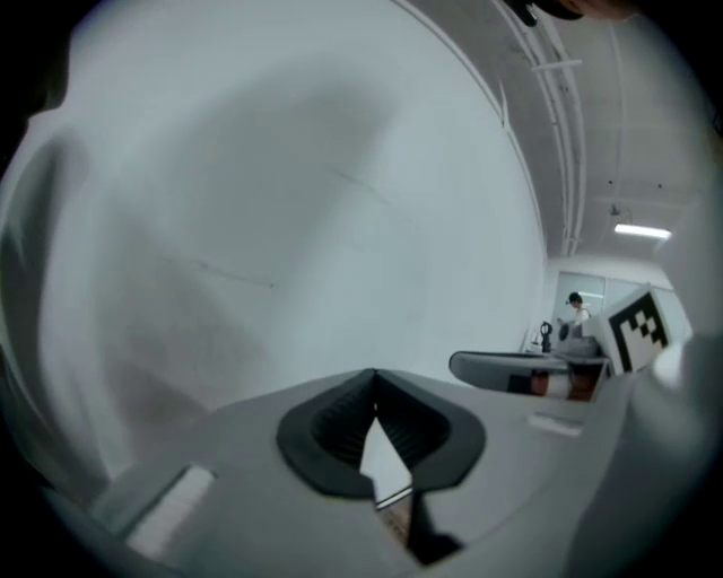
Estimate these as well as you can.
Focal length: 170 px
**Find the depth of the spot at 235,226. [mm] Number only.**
162

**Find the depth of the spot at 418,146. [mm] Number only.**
299

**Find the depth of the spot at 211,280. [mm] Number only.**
155

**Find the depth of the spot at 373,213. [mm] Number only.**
261

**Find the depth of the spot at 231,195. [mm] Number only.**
153

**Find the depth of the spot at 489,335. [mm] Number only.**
627

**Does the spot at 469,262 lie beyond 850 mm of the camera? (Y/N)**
N

